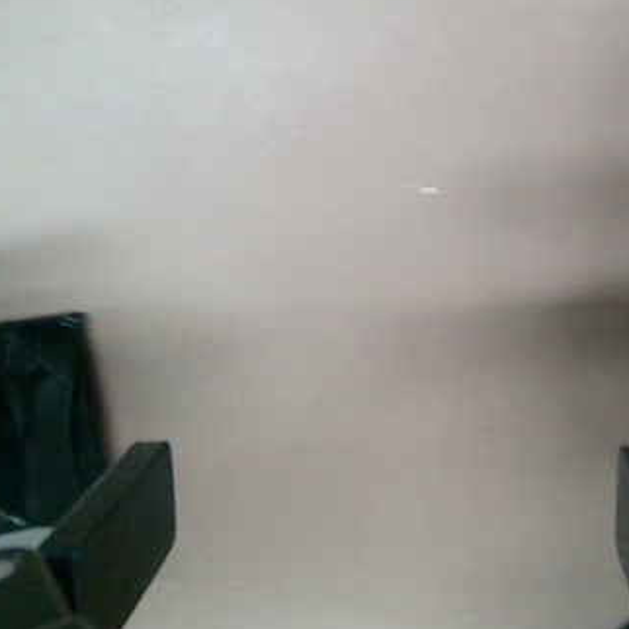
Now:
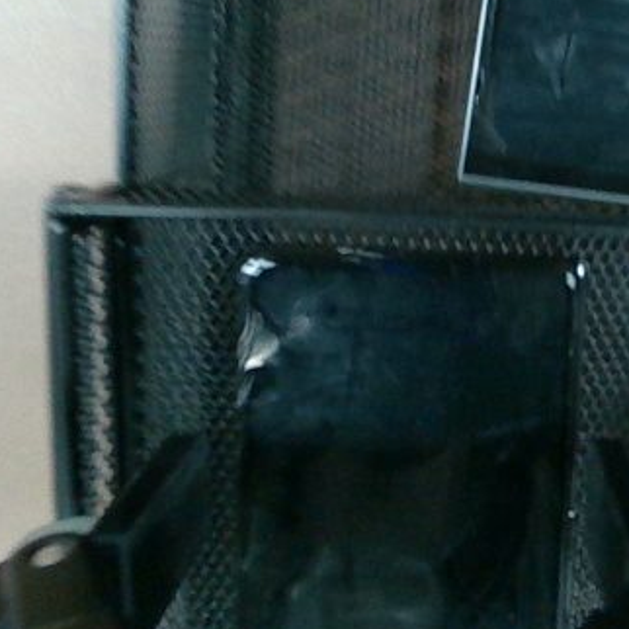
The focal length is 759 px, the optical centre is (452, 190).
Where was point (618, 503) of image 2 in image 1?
on the gripper
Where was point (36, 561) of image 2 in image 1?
on the gripper
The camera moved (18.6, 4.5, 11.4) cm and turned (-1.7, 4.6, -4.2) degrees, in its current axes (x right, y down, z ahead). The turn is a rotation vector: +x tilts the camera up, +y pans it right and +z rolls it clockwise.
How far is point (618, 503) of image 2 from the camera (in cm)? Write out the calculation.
Same point in image 1: it moves with the camera, so can't triangulate
Estimated depth ~ 12.4 cm
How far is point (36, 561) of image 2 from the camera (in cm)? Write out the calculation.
Same point in image 1: it moves with the camera, so can't triangulate
Estimated depth ~ 10.6 cm
